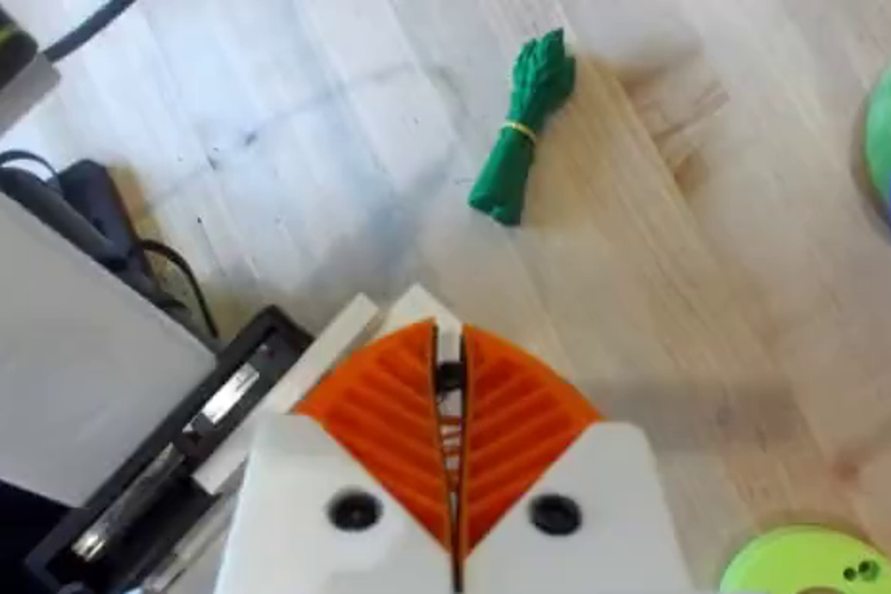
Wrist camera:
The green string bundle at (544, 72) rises 23mm from the work surface.
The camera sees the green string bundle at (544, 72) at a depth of 368mm.
